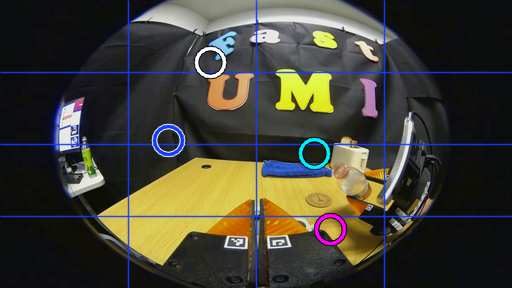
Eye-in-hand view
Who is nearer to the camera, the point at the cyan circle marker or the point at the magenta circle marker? The point at the magenta circle marker
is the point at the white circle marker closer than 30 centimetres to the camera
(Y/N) N
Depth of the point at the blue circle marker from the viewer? 76.0 centimetres
